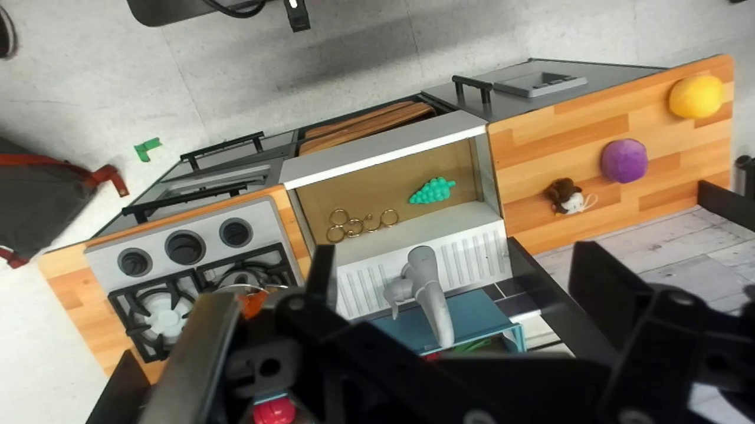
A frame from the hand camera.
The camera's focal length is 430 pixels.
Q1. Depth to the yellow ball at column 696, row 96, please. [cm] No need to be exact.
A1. It's roughly 66 centimeters from the lens.

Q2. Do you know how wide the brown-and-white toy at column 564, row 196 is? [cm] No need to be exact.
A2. Something like 5 centimeters.

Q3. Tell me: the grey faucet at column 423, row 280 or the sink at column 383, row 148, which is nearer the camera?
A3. Going with the grey faucet.

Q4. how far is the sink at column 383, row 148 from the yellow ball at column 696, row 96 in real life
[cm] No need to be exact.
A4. Best guess: 49 centimeters.

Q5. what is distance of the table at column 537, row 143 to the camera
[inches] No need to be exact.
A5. Around 27 inches.

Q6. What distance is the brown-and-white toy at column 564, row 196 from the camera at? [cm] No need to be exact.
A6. Its depth is about 67 centimeters.

